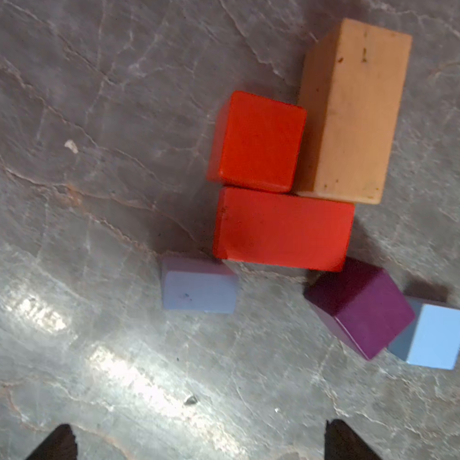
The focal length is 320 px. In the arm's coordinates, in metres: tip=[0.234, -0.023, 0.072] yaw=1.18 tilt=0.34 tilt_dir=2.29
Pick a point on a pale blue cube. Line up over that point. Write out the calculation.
Pale blue cube: at (201, 291)
Where the gripper would land: (181, 346)
Error right in the image ≈ 0.005 m
Error up in the image ≈ 0.035 m
Image right, in the arm's axes = (cos(yaw), sin(yaw)) = (cos(1.18), sin(1.18)) = (0.381, 0.925)
Image up, in the arm's axes = (-sin(yaw), cos(yaw)) = (-0.925, 0.381)
Move = error right × image right + error up × image up = 0.005 × (0.381, 0.925) + 0.035 × (-0.925, 0.381) = (-0.030, 0.018) m
Goal = tip + move = (0.234, -0.023) + (-0.030, 0.018) = (0.204, -0.005) m
Distance to move = √((-0.030)² + 0.018²) = 0.035 m
Lined up already (within 0.02 m)? 0.035 ≥ 0.02, so no
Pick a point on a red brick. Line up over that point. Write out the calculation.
Red brick: at (282, 229)
Where the gripper would land: (181, 346)
Error right in the image ≈ 0.043 m
Error up in the image ≈ 0.056 m
Image right, in the arm's axes = (cos(yaw), sin(yaw)) = (cos(1.18), sin(1.18)) = (0.381, 0.925)
Image up, in the arm's axes = (-sin(yaw), cos(yaw)) = (-0.925, 0.381)
Move = error right × image right + error up × image up = 0.043 × (0.381, 0.925) + 0.056 × (-0.925, 0.381) = (-0.035, 0.061) m
Goal = tip + move = (0.234, -0.023) + (-0.035, 0.061) = (0.199, 0.038) m
Distance to move = √((-0.035)² + 0.061²) = 0.070 m
Lined up already (within 0.02 m)? 0.070 ≥ 0.02, so no
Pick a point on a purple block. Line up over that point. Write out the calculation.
Purple block: at (359, 306)
Where the gripper would land: (181, 346)
Error right in the image ≈ 0.073 m
Error up in the image ≈ 0.025 m
Image right, in the arm's axes = (cos(yaw), sin(yaw)) = (cos(1.18), sin(1.18)) = (0.381, 0.925)
Image up, in the arm's axes = (-sin(yaw), cos(yaw)) = (-0.925, 0.381)
Move = error right × image right + error up × image up = 0.073 × (0.381, 0.925) + 0.025 × (-0.925, 0.381) = (0.005, 0.077) m
Goal = tip + move = (0.234, -0.023) + (0.005, 0.077) = (0.239, 0.054) m
Distance to move = √(0.005² + 0.077²) = 0.077 m
Lined up already (within 0.02 m)? 0.077 ≥ 0.02, so no
